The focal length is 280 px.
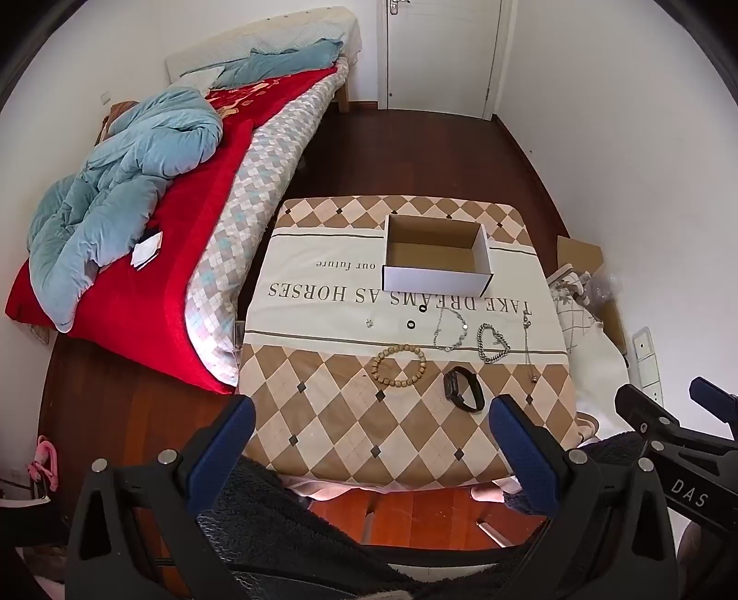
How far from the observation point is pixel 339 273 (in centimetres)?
51.3

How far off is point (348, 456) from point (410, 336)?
0.210m

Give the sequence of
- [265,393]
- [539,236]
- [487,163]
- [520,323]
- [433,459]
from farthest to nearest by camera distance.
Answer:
1. [487,163]
2. [539,236]
3. [520,323]
4. [265,393]
5. [433,459]

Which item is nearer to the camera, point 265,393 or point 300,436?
point 300,436

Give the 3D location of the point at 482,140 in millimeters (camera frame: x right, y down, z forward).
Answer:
(782, -1221, 1615)

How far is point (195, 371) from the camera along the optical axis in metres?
0.536

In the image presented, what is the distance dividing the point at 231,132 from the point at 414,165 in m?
1.017

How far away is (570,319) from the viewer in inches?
28.26

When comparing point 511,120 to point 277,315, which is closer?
point 277,315

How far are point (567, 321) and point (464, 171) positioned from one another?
1076 mm

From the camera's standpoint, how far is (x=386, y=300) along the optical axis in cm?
48.4

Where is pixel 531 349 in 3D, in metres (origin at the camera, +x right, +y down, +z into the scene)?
(0.277, 0.063, 0.432)

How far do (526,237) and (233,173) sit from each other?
759 millimetres

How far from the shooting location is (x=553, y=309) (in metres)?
0.470

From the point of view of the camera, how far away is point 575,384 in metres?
0.645

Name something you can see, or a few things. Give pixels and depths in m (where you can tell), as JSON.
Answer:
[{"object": "black ring", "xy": [409, 324]}, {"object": "wooden bead bracelet", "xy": [399, 366]}, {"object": "bed", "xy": [185, 231], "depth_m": 0.518}, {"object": "long thin necklace", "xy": [528, 346]}, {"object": "small earring", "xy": [368, 322], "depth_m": 0.463}, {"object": "thick silver chain bracelet", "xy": [494, 343]}]

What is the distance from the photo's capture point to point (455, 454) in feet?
1.178

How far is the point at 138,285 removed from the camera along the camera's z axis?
0.453 meters
